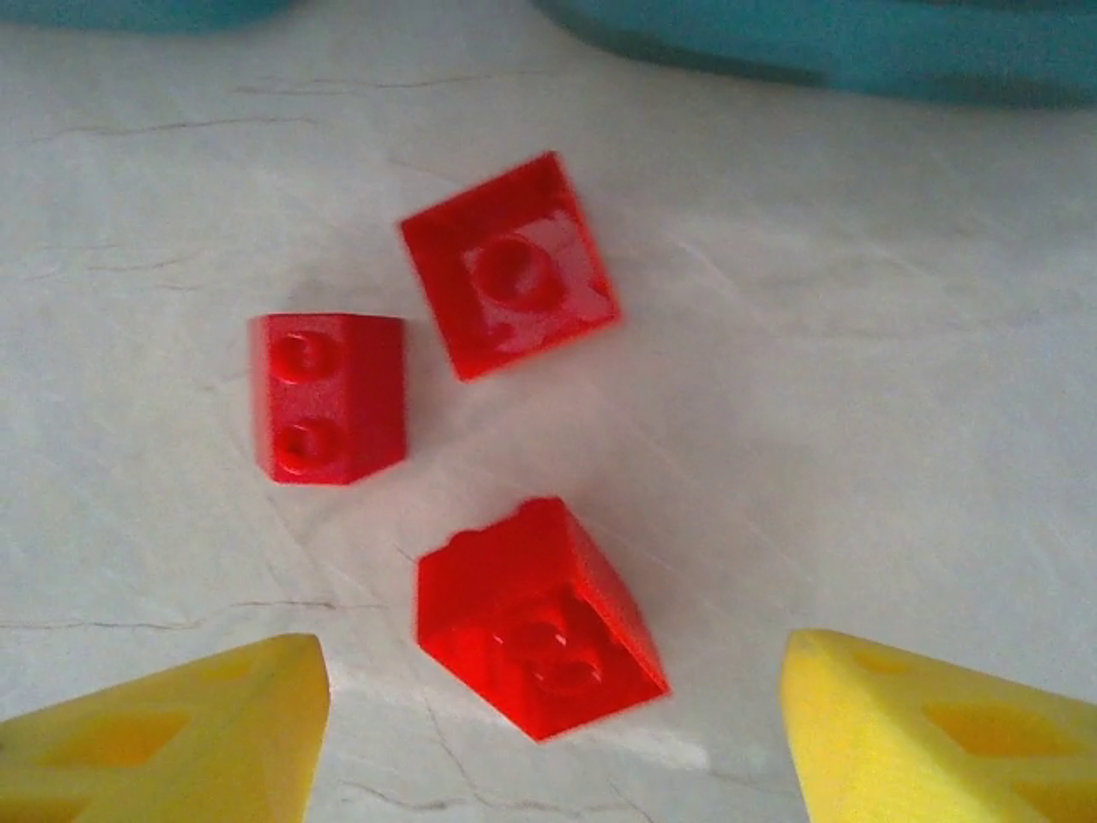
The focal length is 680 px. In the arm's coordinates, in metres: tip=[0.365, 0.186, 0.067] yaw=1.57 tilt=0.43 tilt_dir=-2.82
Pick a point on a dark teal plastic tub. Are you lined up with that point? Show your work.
Dark teal plastic tub: at (1003, 52)
Where the gripper would land: (570, 610)
Error right in the picture ≈ 0.078 m
Error up in the picture ≈ 0.097 m
Picture right, in the arm's axes = (cos(yaw), sin(yaw)) = (cos(1.57), sin(1.57)) = (0.001, 1.000)
Picture up, in the arm's axes = (-sin(yaw), cos(yaw)) = (-1.000, 0.001)
Move = error right × picture right + error up × picture up = 0.078 × (0.001, 1.000) + 0.097 × (-1.000, 0.001) = (-0.097, 0.078) m
New position = tip + move = (0.365, 0.186) + (-0.097, 0.078) = (0.268, 0.264) m
Length of the move = √((-0.097)² + 0.078²) = 0.124 m
Lined up (within 0.02 m)? 0.124 ≥ 0.02, so no
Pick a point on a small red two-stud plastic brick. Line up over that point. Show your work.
Small red two-stud plastic brick: at (523, 607)
Where the gripper would land: (570, 610)
Error right in the picture ≈ -0.007 m
Error up in the picture ≈ 0.001 m
Picture right, in the arm's axes = (cos(yaw), sin(yaw)) = (cos(1.57), sin(1.57)) = (0.001, 1.000)
Picture up, in the arm's axes = (-sin(yaw), cos(yaw)) = (-1.000, 0.001)
Move = error right × picture right + error up × picture up = -0.007 × (0.001, 1.000) + 0.001 × (-1.000, 0.001) = (-0.001, -0.007) m
New position = tip + move = (0.365, 0.186) + (-0.001, -0.007) = (0.364, 0.179) m
Length of the move = √((-0.001)² + (-0.007)²) = 0.007 m
Already lined up (within 0.02 m)? 0.007 < 0.02, so yes
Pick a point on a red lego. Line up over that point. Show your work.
Red lego: at (504, 256)
Where the gripper would land: (570, 610)
Error right in the picture ≈ -0.012 m
Error up in the picture ≈ 0.062 m
Picture right, in the arm's axes = (cos(yaw), sin(yaw)) = (cos(1.57), sin(1.57)) = (0.001, 1.000)
Picture up, in the arm's axes = (-sin(yaw), cos(yaw)) = (-1.000, 0.001)
Move = error right × picture right + error up × picture up = -0.012 × (0.001, 1.000) + 0.062 × (-1.000, 0.001) = (-0.062, -0.012) m
New position = tip + move = (0.365, 0.186) + (-0.062, -0.012) = (0.303, 0.174) m
Length of the move = √((-0.062)² + (-0.012)²) = 0.063 m
Already lined up (within 0.02 m)? 0.063 ≥ 0.02, so no
